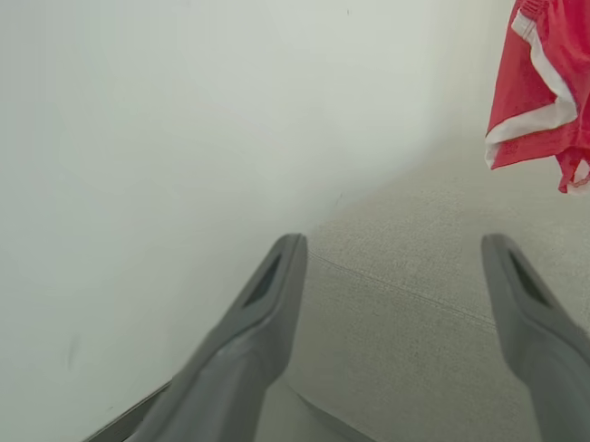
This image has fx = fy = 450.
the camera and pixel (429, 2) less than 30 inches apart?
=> nope
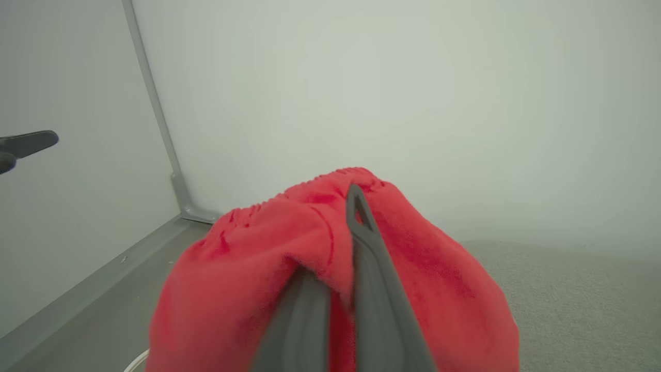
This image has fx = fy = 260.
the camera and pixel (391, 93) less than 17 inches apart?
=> nope
